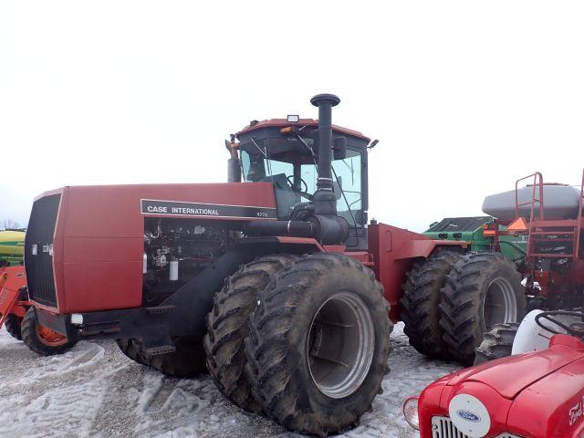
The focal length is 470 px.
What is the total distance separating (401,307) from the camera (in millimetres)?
5941

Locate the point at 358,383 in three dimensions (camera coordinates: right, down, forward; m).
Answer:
(0.55, 1.38, 3.93)

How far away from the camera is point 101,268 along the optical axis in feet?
11.8

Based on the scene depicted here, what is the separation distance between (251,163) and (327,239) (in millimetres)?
1294

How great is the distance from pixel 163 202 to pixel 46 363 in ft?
12.2

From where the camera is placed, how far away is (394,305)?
5.92m

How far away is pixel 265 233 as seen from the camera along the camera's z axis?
15.1ft

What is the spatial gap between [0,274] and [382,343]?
5938 millimetres

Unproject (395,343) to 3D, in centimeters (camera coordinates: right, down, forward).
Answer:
(150, 181, 683)

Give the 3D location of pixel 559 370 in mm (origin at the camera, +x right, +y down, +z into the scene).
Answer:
(1317, 747, 2312)

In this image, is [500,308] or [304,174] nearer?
[304,174]

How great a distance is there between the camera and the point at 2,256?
8.62 m

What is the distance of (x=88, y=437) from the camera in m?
3.75

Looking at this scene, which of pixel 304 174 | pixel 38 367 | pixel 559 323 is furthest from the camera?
pixel 38 367

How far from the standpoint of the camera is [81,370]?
18.9 feet

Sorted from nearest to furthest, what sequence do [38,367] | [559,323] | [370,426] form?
[559,323] → [370,426] → [38,367]

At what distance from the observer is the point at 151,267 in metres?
4.04

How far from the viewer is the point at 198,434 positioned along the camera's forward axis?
146 inches

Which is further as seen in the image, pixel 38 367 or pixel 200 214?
pixel 38 367

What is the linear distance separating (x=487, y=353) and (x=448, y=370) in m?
2.22

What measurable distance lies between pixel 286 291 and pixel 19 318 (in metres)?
5.73

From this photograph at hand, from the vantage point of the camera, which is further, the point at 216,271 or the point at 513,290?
the point at 513,290

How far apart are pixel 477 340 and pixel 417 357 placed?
1005 mm
